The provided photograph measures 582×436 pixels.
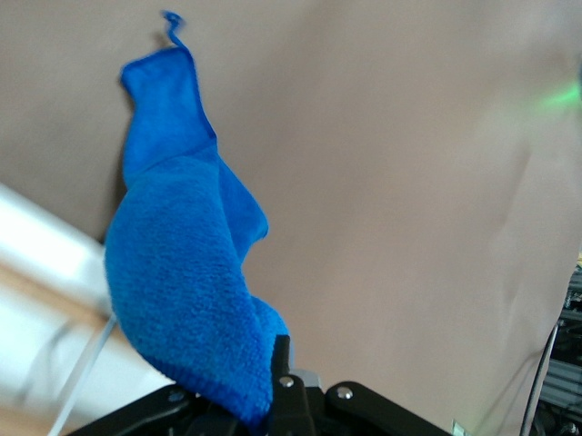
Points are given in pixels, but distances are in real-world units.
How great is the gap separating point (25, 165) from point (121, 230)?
131 mm

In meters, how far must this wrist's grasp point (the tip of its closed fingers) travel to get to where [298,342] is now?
0.211

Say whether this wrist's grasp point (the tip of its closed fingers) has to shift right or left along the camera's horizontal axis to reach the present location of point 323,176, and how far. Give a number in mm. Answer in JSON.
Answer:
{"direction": "right", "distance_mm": 42}

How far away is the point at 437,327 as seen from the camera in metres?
0.500

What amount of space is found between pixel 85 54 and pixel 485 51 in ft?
1.966

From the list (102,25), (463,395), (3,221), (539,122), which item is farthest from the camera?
(539,122)

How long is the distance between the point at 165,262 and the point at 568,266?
0.918 m

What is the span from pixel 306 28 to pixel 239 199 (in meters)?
0.205

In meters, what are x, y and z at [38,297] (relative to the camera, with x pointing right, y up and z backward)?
(-0.177, -0.052, -0.241)

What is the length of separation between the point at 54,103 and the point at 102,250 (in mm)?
110

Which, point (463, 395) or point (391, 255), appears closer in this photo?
point (391, 255)

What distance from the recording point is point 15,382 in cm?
23.4

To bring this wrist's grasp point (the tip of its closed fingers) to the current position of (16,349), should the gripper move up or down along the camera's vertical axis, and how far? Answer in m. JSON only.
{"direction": "down", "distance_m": 0.023}

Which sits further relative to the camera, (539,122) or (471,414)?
(539,122)

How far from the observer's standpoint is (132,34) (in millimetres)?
279

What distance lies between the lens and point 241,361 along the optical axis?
10.8cm

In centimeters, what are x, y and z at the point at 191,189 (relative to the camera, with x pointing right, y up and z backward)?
(-5.6, 1.8, -19.2)

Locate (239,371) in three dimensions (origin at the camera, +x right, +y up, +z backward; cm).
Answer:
(-1.6, -4.5, -10.6)

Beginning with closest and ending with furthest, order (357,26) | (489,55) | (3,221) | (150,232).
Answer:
(150,232) → (3,221) → (357,26) → (489,55)

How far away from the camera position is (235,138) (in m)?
0.328

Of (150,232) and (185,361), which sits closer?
(185,361)

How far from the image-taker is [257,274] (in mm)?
339

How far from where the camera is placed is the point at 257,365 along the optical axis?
11.0 cm

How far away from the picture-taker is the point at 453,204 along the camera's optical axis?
0.526 meters

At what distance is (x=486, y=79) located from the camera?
1.923 ft

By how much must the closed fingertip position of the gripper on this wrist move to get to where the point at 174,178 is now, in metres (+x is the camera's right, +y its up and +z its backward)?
(-0.062, 0.088, -0.048)

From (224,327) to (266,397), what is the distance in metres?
0.025
